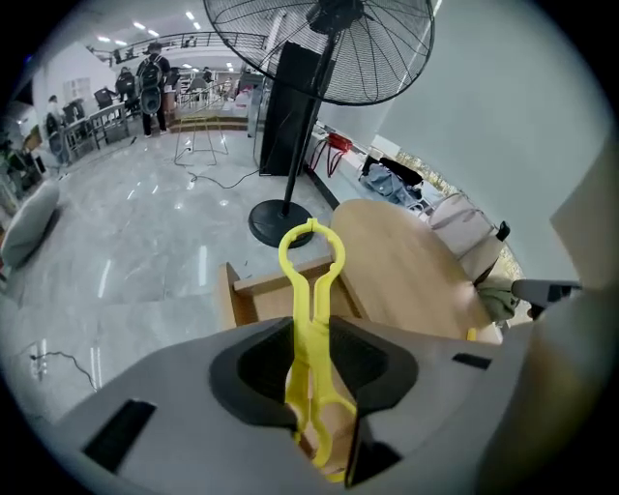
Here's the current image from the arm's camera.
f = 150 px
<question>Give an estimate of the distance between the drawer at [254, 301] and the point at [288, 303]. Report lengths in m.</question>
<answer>About 0.068 m apart.</answer>
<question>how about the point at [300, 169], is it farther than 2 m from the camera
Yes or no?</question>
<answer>no</answer>
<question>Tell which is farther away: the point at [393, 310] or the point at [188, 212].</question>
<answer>The point at [188, 212] is further away.</answer>
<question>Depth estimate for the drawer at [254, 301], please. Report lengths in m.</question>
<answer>Approximately 0.269 m.</answer>
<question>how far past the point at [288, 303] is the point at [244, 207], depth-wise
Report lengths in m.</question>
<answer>0.609 m, approximately.</answer>
